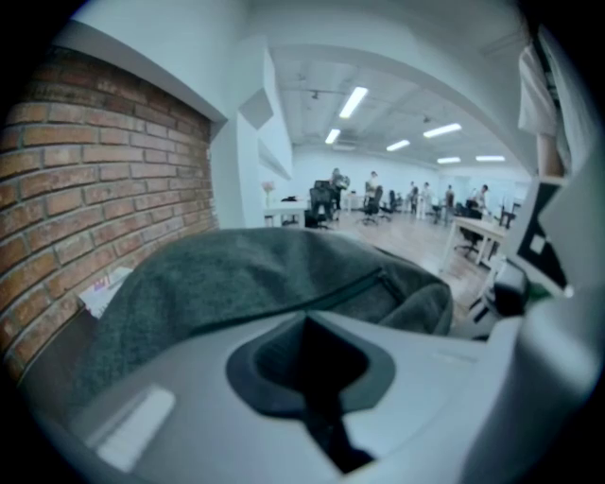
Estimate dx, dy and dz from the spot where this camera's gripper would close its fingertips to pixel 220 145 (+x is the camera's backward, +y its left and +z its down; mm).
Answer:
(-583, 516, -647)

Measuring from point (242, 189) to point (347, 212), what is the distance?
4.69 metres

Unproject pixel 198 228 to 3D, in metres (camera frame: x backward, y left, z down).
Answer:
(-0.660, 0.572, -0.074)

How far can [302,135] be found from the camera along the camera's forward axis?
4262mm

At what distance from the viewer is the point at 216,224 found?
0.83 m

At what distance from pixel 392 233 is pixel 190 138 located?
3.52 meters

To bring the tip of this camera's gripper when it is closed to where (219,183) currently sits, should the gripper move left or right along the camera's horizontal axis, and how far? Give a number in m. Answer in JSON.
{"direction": "left", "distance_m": 0.535}

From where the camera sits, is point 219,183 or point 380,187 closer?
point 219,183

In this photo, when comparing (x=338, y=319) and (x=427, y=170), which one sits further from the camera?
(x=427, y=170)

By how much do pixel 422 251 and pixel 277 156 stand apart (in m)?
2.94

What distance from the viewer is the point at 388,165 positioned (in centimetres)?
464.6

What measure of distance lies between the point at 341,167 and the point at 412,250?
392.6 cm

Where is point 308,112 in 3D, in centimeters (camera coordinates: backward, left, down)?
(-289.9, -12.1, -332.9)

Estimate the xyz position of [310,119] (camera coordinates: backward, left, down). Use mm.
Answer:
(-3230, -185, -3428)

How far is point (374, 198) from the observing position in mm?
3599

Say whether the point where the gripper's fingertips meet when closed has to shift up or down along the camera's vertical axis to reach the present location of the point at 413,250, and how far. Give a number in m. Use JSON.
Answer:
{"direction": "down", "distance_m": 0.105}

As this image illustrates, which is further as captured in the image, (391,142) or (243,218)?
(391,142)

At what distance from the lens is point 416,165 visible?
4526 mm

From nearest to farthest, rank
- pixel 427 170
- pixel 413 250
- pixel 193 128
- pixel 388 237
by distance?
1. pixel 193 128
2. pixel 413 250
3. pixel 388 237
4. pixel 427 170

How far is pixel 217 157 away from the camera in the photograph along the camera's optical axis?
0.72 metres

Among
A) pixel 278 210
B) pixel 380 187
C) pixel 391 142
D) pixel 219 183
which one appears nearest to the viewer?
pixel 219 183

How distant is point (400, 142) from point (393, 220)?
2923 mm

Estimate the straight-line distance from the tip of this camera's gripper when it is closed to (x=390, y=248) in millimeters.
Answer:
2625

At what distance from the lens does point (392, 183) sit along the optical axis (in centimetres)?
483.2

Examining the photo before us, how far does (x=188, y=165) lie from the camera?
0.55 m

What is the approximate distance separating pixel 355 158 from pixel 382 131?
4.421 feet

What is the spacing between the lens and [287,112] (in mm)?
2856
